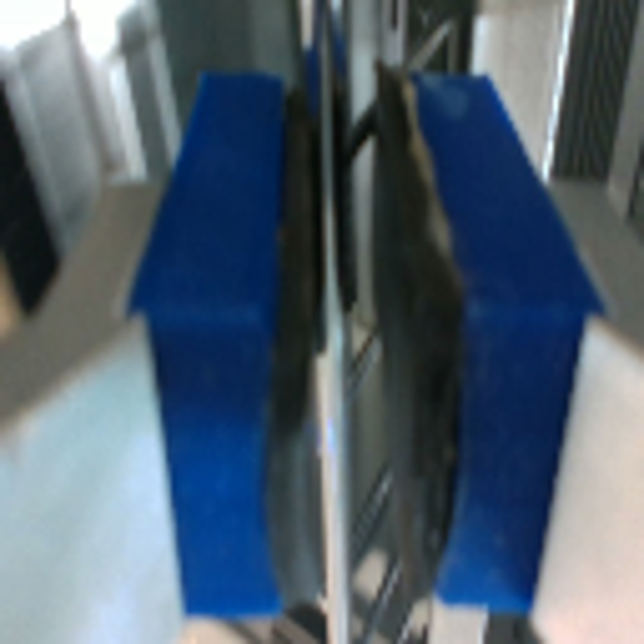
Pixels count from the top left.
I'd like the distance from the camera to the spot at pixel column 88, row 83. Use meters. 0.127
